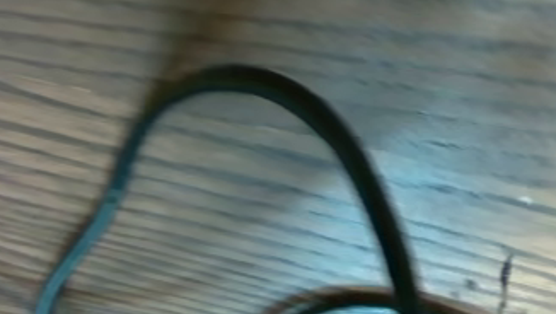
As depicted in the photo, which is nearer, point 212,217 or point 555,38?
point 555,38

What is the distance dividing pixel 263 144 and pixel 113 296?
7.3 cm

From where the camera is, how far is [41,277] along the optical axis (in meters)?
0.166

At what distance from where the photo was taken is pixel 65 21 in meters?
0.118

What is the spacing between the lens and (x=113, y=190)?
0.465 ft

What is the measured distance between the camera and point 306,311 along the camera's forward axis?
0.154m

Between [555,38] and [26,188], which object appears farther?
[26,188]

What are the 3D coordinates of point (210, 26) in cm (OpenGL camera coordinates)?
(-1.3, 2.5, -11.1)

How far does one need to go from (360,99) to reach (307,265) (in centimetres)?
5.1

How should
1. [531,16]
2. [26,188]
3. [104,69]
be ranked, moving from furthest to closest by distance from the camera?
[26,188]
[104,69]
[531,16]

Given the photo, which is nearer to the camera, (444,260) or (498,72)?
(498,72)

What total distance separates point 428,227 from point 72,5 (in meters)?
0.090

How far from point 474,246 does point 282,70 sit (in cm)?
6.3

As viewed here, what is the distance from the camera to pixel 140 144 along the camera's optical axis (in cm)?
13.2

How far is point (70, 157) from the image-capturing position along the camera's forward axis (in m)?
0.139

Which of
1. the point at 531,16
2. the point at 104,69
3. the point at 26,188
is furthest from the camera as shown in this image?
the point at 26,188

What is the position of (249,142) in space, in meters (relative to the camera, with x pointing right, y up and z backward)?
(-0.006, 0.003, -0.126)

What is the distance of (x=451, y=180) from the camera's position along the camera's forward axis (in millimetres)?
120

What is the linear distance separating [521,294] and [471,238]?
0.079 feet

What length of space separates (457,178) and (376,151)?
0.020 m

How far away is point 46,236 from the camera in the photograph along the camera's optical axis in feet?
0.513

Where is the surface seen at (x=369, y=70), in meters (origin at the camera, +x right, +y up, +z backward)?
(0.018, 0.017, -0.110)

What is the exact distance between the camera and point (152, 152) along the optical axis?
0.435 feet
